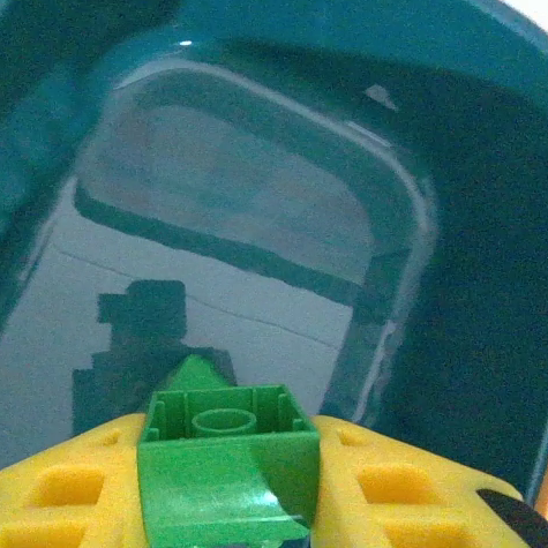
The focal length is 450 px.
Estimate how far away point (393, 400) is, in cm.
16.5
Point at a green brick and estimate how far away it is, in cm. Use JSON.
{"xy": [227, 450], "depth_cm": 7.2}
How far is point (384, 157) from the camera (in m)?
0.17
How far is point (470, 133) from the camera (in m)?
0.15
